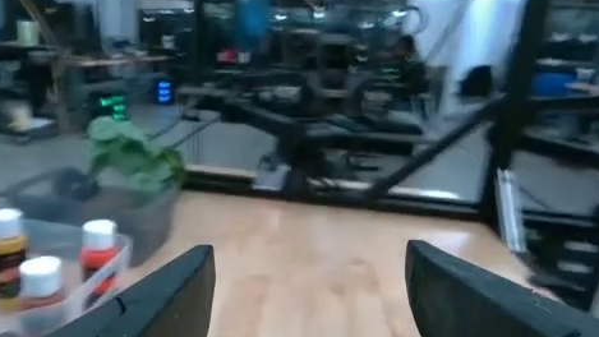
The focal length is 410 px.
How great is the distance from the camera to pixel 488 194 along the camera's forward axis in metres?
0.784

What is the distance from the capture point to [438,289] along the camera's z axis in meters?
0.090

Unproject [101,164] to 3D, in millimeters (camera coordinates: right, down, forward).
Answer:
(-321, -8, 648)

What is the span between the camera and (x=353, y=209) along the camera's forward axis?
0.793 m

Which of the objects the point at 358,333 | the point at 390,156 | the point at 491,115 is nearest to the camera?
the point at 358,333

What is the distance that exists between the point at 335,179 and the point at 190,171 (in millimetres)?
306

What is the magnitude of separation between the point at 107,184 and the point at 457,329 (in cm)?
65.5

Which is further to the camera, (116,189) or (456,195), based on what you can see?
(456,195)

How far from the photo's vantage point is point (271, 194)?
2.643 ft

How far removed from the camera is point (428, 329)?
95mm

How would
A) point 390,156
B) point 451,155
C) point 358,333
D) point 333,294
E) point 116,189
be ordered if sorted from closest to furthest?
point 358,333
point 333,294
point 116,189
point 451,155
point 390,156

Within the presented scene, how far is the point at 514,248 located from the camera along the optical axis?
0.693 m

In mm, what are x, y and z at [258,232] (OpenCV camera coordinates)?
(-66, 103, 653)

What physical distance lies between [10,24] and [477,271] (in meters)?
4.618

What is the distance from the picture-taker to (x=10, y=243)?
1.246ft

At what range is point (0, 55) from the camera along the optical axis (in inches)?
143.64

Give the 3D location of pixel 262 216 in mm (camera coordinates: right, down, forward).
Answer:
(-66, 84, 719)

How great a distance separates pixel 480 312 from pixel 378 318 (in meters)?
0.420

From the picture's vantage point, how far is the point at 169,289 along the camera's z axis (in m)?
0.076

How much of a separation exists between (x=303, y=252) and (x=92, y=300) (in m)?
0.318

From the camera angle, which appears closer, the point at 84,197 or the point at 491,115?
the point at 84,197

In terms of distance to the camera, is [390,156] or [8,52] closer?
[390,156]

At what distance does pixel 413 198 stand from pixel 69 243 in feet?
2.073
